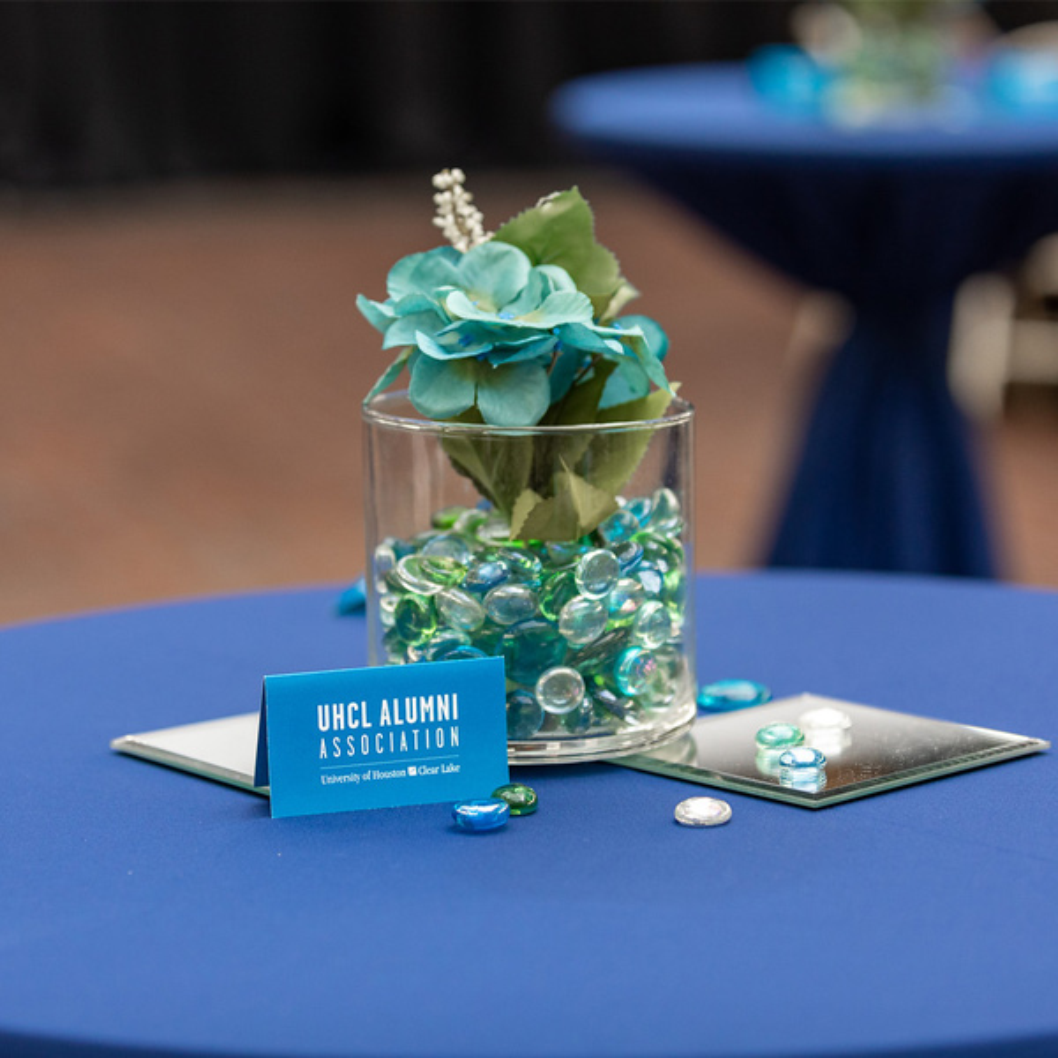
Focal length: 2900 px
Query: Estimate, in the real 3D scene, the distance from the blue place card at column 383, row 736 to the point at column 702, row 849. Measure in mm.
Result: Measured in 3D, the distance from the blue place card at column 383, row 736 to the point at column 702, row 849 is 125 millimetres.
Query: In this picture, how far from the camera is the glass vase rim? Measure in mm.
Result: The distance between the lens and the glass vase rim is 1082 millimetres.
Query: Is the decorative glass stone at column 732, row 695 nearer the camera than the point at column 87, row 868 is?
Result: No
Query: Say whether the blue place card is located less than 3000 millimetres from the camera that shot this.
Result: Yes
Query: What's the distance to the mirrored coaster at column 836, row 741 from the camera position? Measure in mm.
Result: Along the camera's viewing axis, the mirrored coaster at column 836, row 741 is 1096 millimetres out.
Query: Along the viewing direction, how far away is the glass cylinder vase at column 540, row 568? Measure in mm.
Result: The photo places the glass cylinder vase at column 540, row 568 at a depth of 1066 millimetres.
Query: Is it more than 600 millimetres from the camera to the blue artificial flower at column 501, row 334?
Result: Yes
